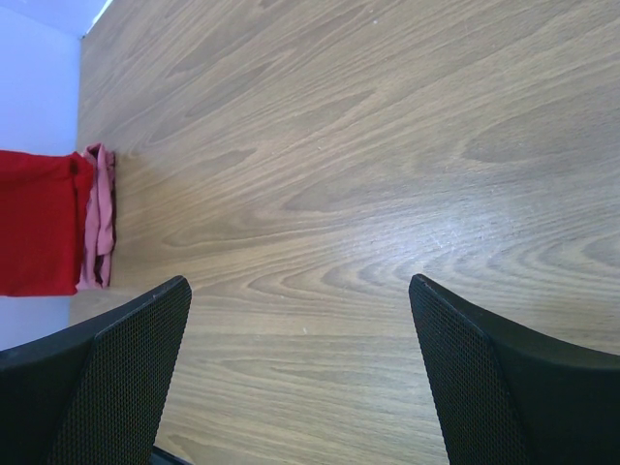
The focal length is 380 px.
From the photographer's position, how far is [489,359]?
83mm

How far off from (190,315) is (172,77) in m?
0.308

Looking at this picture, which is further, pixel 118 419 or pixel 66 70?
pixel 66 70

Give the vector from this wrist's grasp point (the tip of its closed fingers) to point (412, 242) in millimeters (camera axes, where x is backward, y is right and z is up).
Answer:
(-103, 72, 14)

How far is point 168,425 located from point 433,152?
413 millimetres

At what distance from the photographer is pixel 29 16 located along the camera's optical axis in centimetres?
75.3

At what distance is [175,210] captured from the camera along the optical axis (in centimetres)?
46.0

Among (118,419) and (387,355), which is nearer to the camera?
(118,419)

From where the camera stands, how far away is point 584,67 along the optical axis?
19.6 cm

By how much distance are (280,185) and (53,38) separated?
765 millimetres

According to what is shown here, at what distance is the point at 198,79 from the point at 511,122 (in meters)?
0.364

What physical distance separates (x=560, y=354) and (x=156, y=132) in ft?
1.761

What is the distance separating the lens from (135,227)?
533 millimetres

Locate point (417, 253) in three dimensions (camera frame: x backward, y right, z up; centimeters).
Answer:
(-24.9, 6.8, -1.2)

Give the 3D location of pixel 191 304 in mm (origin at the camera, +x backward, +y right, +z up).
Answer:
(-421, -135, -78)

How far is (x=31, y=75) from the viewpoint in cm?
74.2

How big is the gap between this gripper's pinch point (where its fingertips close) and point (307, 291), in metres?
0.163

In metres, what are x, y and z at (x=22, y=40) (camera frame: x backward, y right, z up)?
(-0.740, -0.570, 0.382)

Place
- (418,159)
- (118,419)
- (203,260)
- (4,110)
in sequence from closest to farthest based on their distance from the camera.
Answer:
(118,419), (418,159), (203,260), (4,110)

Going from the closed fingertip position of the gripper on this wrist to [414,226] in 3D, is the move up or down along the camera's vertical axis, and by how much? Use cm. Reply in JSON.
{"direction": "up", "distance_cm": 2.5}

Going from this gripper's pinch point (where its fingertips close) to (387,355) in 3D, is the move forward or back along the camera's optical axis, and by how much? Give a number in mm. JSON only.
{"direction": "forward", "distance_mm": 108}

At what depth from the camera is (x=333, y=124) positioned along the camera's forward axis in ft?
1.001

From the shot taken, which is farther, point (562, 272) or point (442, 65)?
point (442, 65)

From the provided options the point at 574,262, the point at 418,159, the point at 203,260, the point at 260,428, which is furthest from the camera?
the point at 203,260

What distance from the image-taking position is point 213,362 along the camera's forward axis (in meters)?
0.386

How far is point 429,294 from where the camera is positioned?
126 mm

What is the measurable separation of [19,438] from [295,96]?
0.316m
